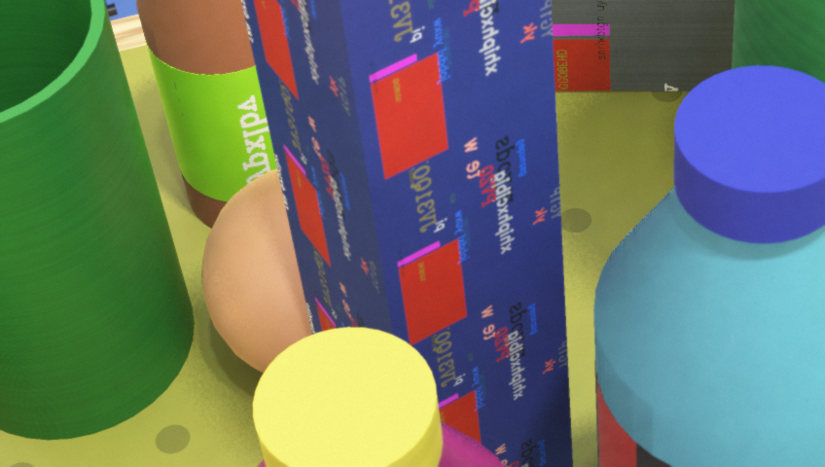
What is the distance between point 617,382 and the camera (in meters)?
0.350

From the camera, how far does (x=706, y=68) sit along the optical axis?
0.542 m

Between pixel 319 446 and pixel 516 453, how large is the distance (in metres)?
0.140

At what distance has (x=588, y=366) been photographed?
48.8 centimetres

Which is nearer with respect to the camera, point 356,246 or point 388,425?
point 388,425

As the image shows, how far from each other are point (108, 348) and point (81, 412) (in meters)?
0.023

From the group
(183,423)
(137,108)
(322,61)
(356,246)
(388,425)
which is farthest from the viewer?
(137,108)

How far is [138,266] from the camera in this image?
46.2 cm

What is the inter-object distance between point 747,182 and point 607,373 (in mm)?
59

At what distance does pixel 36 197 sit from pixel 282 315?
0.068 metres

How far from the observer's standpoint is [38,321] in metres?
0.452

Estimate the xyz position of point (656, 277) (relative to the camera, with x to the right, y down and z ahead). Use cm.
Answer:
(4.4, 0.8, 33.7)

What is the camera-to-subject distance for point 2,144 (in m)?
0.408

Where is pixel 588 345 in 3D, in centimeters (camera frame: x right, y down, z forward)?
(4.6, 3.0, 49.2)

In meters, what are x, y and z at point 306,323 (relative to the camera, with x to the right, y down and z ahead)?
(-0.026, 0.022, 0.454)

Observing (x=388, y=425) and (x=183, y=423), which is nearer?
(x=388, y=425)

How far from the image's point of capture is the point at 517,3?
0.333 metres

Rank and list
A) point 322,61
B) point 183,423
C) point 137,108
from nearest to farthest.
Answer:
point 322,61 < point 183,423 < point 137,108

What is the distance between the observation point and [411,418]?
30.1cm

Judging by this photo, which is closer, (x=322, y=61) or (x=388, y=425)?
(x=388, y=425)

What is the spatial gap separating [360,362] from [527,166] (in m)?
0.073

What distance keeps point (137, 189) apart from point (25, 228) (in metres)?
0.034

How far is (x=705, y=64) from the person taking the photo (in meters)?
0.541
